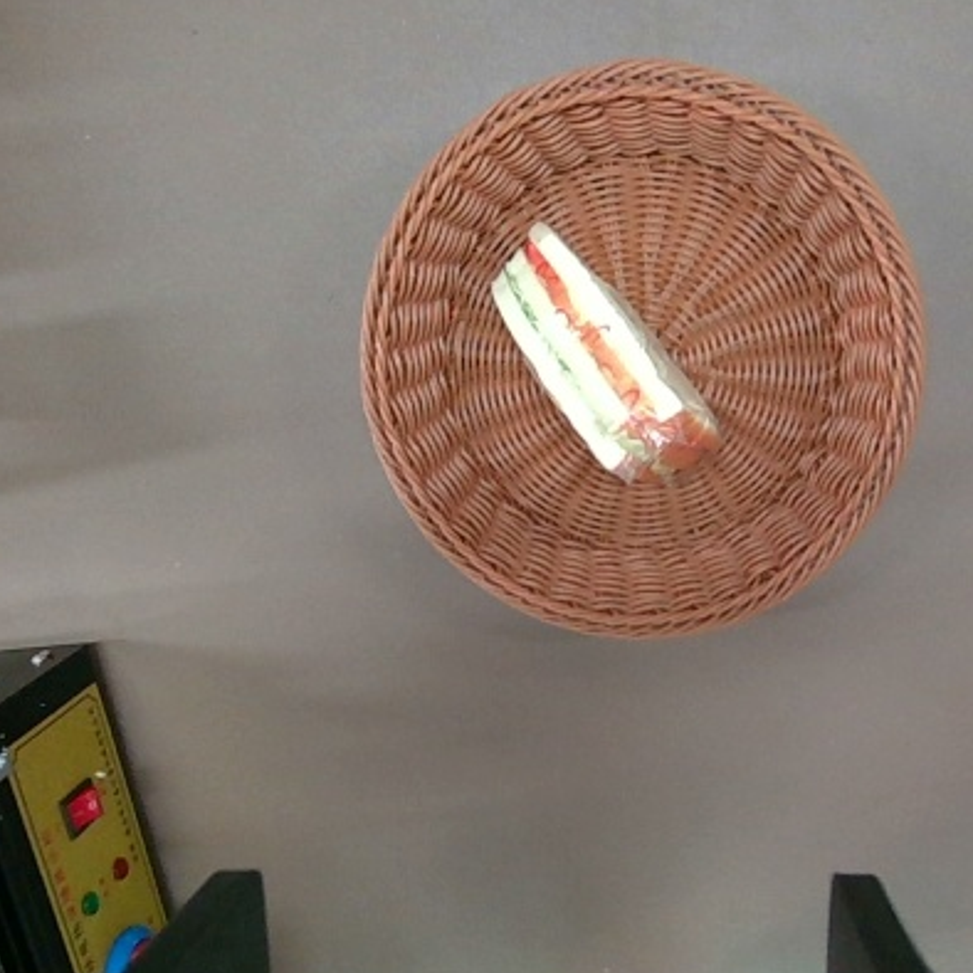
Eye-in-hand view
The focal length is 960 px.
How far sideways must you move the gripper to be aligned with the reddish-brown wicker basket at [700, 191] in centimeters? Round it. 5 to the right
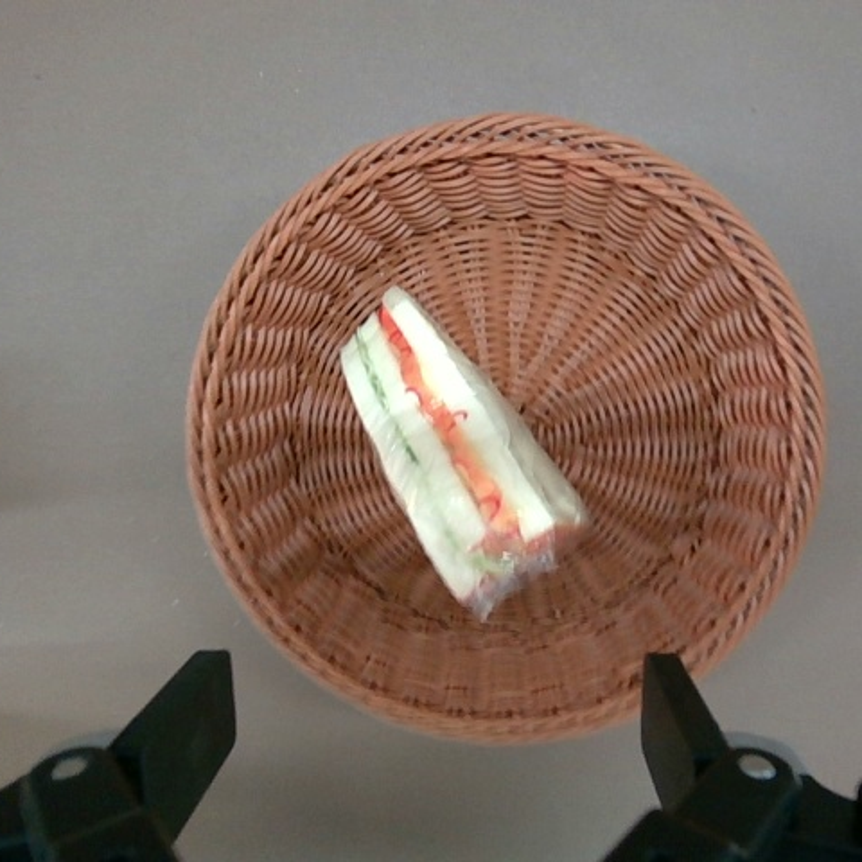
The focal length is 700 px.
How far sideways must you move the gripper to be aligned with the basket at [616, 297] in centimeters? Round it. 7 to the right
